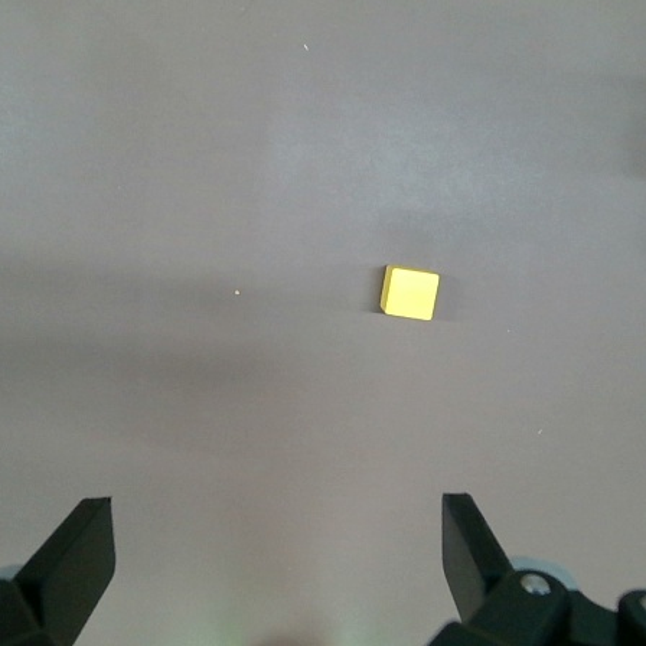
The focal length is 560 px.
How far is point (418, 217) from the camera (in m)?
0.619
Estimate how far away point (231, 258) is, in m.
0.626
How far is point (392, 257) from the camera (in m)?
0.626
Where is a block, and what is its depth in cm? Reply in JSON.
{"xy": [408, 289], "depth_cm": 58.5}
